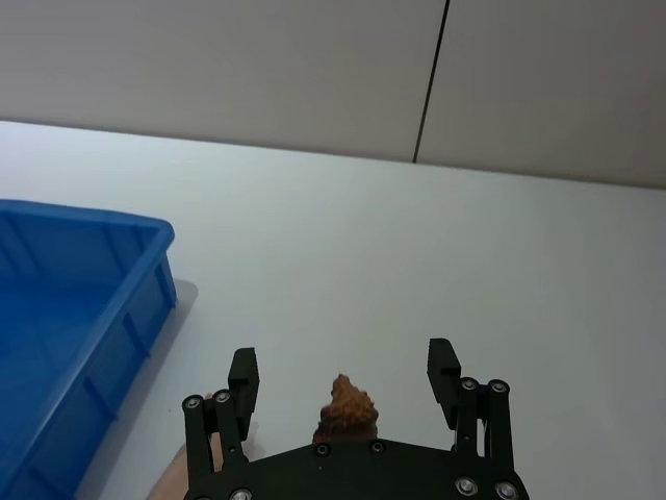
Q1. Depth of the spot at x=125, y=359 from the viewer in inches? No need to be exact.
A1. 10

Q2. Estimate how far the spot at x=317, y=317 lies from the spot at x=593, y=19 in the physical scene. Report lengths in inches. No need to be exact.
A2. 16

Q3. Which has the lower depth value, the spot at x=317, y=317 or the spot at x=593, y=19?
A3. spot at x=317, y=317

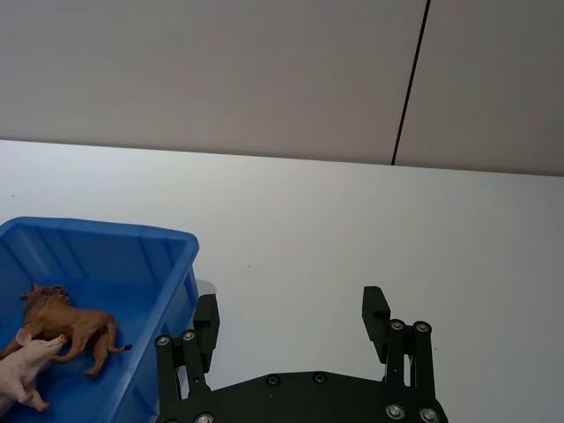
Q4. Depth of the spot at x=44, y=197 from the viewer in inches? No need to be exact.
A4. 18

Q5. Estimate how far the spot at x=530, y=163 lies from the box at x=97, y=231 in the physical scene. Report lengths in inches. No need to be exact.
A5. 21

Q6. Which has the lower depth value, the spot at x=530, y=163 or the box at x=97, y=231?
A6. box at x=97, y=231

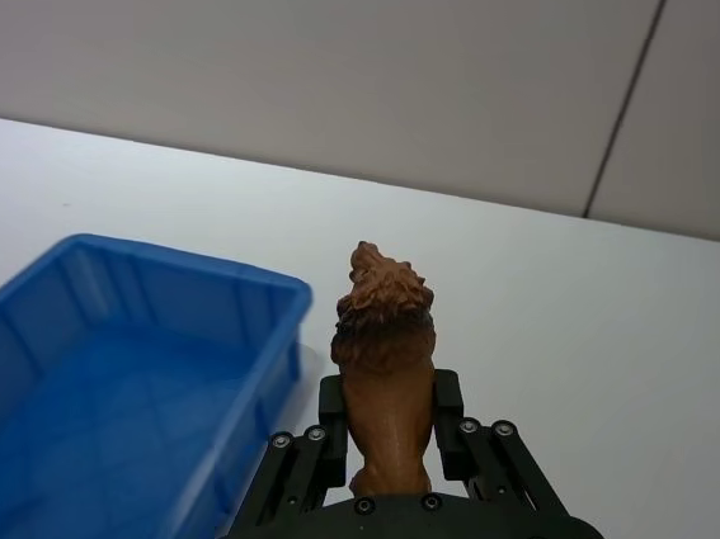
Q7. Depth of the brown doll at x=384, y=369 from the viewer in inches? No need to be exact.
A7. 6

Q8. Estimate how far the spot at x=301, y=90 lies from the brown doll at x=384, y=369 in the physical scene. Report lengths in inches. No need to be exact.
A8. 16

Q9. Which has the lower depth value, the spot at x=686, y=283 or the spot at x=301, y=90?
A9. spot at x=686, y=283

